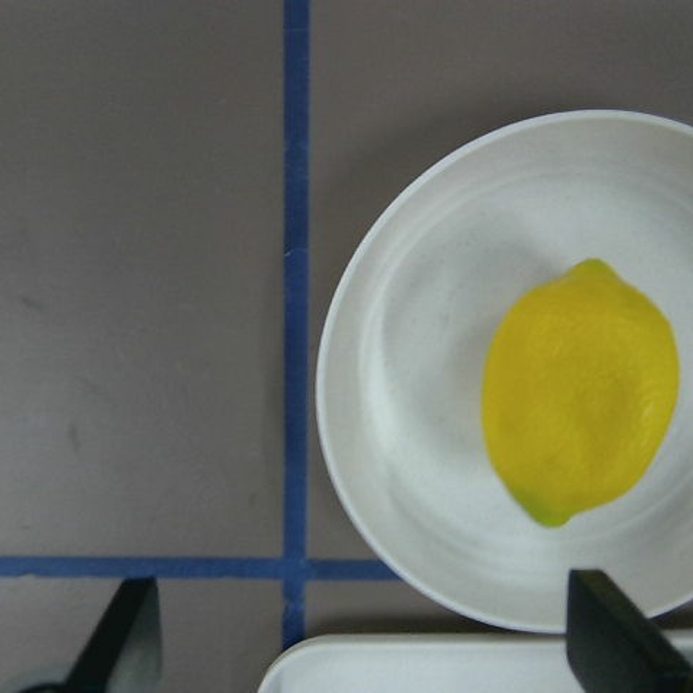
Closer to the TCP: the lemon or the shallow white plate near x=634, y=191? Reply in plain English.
The lemon is nearest.
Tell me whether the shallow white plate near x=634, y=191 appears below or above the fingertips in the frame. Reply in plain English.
In the frame, the shallow white plate near x=634, y=191 is above the fingertips.
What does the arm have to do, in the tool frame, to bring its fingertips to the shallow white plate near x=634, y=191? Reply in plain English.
Go 112 mm right, 106 mm up and 109 mm forward.
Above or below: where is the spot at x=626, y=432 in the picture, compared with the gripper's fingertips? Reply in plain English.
In the picture, the spot at x=626, y=432 is above the gripper's fingertips.
